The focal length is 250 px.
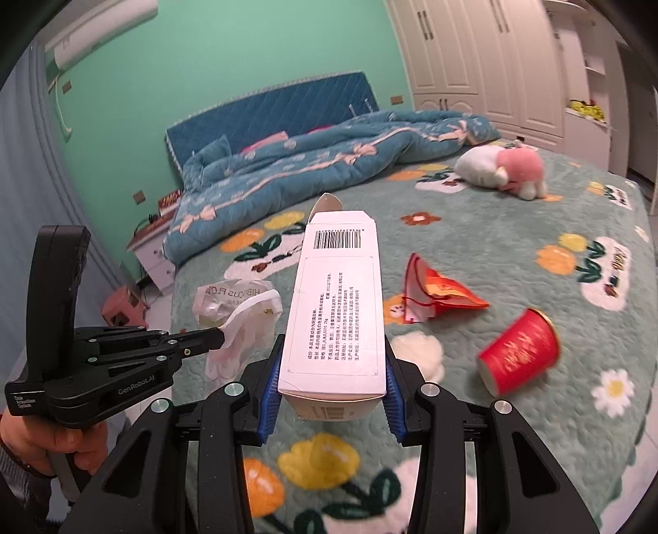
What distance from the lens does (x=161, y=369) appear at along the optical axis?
0.368 feet

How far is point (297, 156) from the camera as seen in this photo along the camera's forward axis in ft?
3.206

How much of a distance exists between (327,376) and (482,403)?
21.3 centimetres

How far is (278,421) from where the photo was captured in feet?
0.829

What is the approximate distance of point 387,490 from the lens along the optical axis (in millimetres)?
165

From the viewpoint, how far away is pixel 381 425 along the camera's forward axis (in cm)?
22.3

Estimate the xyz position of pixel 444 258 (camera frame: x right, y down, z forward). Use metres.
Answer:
(0.199, -0.035, 0.403)

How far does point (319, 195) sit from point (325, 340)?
72.3 centimetres

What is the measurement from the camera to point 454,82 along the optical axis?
5.211 feet

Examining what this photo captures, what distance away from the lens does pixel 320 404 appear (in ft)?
0.317

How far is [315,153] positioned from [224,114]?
1.111m

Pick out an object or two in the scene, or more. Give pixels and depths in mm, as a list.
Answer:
- medicine box [335,304]: 119 mm
- bed [535,255]: 329 mm

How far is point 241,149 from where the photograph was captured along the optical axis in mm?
1637

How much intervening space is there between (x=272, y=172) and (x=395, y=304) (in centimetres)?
73.1

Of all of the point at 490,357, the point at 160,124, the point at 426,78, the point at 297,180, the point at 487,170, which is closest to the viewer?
the point at 490,357

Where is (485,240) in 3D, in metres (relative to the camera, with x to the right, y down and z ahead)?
(0.292, -0.071, 0.403)

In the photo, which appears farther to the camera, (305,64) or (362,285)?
(305,64)

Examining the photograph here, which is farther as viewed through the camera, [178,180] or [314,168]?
[178,180]
